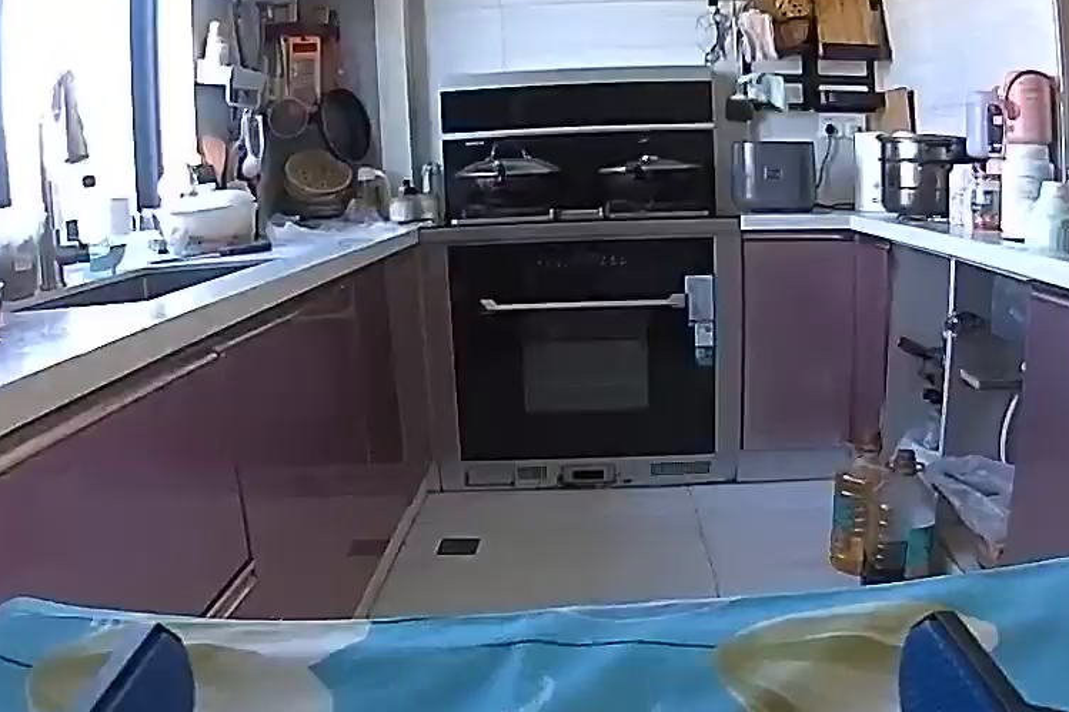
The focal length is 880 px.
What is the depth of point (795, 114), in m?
2.734
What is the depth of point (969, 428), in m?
1.714
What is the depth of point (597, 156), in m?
2.596
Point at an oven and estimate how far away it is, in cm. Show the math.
Pixel: (594, 354)
Endpoints: (431, 358), (737, 349)
Size in the image = sqrt((737 - 431)**2 + (358 - 349)**2) = 306 px
Real size ~ 86.0 cm
Depth = focal length * real size / size in the image = 880 * 86.0 / 306 = 247.3 cm
